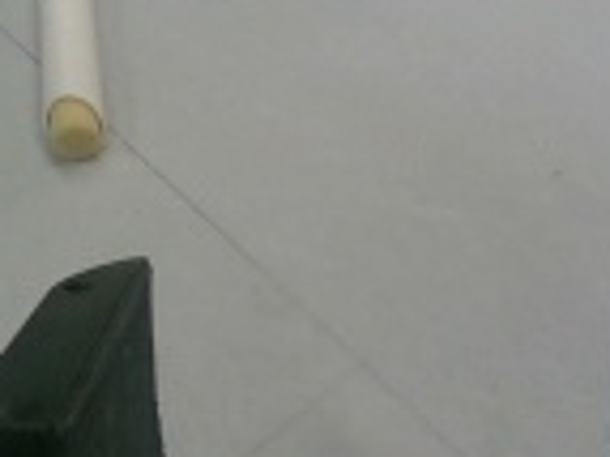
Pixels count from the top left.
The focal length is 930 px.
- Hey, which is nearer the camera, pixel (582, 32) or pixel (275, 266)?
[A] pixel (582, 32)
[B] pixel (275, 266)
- [B] pixel (275, 266)
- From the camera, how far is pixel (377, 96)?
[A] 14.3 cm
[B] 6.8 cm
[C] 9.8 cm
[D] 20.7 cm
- [D] 20.7 cm
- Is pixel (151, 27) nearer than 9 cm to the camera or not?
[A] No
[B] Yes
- [A] No
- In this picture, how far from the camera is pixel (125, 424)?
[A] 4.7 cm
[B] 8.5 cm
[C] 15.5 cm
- [B] 8.5 cm
